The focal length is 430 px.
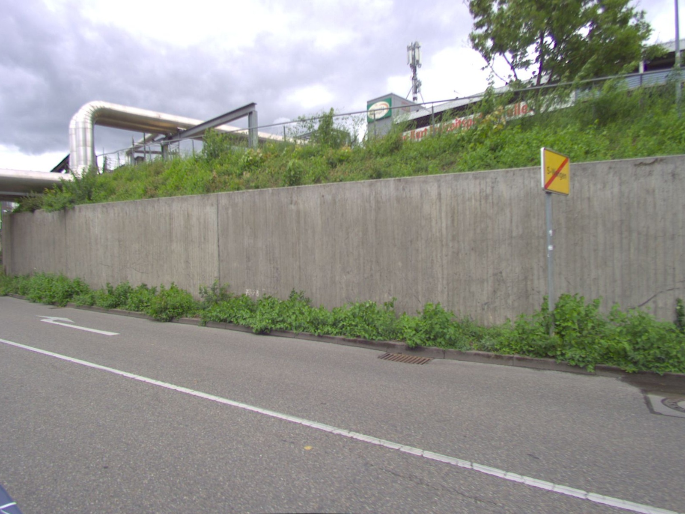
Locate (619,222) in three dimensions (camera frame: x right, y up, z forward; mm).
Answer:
(4280, 522, 6978)

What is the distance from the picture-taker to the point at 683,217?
259 inches

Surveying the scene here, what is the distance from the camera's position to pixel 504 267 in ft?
25.8

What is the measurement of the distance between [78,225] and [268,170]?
29.3ft

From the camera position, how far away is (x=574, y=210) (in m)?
7.25

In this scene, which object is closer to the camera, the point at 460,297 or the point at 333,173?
the point at 460,297

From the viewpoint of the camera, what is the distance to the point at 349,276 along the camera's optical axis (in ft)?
31.2

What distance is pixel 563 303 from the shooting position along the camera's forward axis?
7.25 meters

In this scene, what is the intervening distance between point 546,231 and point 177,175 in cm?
1415

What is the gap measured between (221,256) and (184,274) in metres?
1.69

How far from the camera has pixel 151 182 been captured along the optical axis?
1757 cm

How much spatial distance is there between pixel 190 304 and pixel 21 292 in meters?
10.9

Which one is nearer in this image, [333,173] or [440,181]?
[440,181]

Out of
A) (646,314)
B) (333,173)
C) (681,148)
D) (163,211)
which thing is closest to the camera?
(646,314)

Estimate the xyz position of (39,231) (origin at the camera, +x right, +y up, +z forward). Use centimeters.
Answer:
(-1460, 120, 1952)

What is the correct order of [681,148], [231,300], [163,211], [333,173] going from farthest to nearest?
1. [163,211]
2. [333,173]
3. [231,300]
4. [681,148]

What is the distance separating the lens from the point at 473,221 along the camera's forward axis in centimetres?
813

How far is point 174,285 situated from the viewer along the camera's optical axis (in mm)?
12501

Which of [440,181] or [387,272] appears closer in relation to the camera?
[440,181]

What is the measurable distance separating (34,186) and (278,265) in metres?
17.3

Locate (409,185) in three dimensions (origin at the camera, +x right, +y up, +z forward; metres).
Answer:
(1.32, 1.41, 8.74)

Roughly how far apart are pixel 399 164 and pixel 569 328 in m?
5.60

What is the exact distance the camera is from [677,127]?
7.97m
